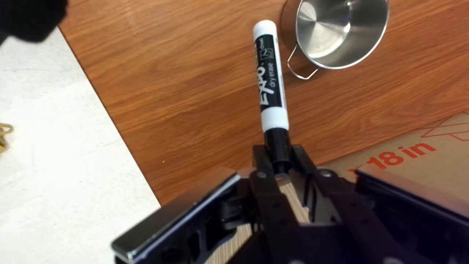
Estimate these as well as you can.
A grasp on the marker requires a jaw opening of about 1.7 centimeters.
The distance between the lens and the cardboard @ x=424, y=155 is 33.3 centimeters.
